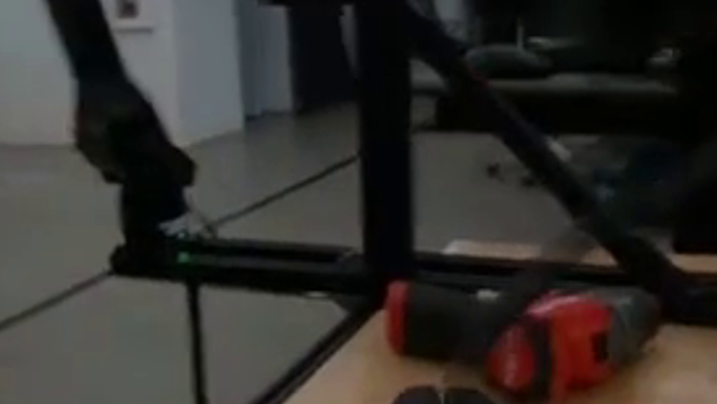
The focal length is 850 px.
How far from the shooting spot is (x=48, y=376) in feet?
7.51

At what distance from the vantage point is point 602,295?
1.761 ft

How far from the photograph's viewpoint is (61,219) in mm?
3941

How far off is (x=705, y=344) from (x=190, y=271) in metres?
0.43

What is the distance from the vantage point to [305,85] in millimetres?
5434

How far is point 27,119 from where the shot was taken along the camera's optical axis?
5024 millimetres

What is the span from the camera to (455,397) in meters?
0.10

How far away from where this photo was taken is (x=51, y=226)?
12.436 feet

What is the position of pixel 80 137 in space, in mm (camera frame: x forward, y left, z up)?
(748, 241, 54)

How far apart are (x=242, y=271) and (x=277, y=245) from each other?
0.157 ft

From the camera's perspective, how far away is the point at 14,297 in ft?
9.57

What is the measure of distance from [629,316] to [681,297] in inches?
4.09

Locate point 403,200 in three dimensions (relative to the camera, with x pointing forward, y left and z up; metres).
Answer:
(0.675, -0.035, 0.000)

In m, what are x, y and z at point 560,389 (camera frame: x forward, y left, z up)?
(0.488, -0.118, -0.110)

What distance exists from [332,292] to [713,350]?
301 millimetres

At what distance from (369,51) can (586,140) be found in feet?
1.52

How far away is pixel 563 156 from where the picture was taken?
658mm
